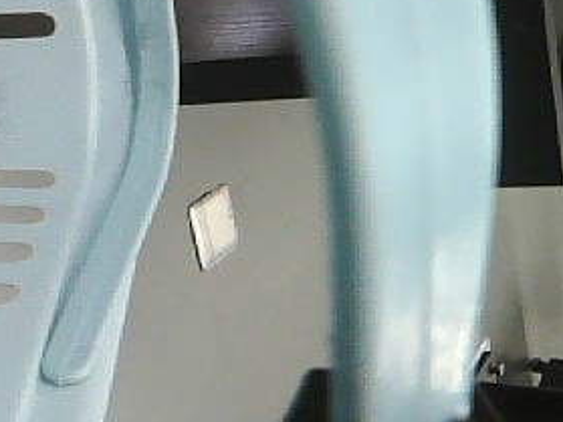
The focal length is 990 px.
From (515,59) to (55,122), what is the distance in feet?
1.722

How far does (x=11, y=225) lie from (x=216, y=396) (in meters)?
1.715

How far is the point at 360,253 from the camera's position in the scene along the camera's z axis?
0.077 metres

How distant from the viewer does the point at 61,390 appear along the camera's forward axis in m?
0.245

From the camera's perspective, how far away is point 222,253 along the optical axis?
1.930 metres

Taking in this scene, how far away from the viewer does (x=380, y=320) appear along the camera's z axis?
81mm

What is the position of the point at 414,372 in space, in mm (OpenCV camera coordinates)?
(12, 14, 86)

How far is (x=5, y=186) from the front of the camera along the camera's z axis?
11.15 inches

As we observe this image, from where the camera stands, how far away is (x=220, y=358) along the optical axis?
6.410ft

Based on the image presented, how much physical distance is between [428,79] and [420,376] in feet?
0.085

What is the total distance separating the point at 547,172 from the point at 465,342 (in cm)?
69.9

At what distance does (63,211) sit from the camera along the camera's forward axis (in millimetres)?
281

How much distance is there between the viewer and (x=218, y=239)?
1.911 m

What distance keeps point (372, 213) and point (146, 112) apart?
0.755ft

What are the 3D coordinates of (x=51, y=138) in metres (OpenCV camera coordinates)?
(-0.064, -0.021, 0.290)

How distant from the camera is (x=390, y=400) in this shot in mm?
85

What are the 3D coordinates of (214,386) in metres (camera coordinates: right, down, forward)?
(-0.125, 0.338, 1.943)

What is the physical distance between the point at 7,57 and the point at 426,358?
22.9cm
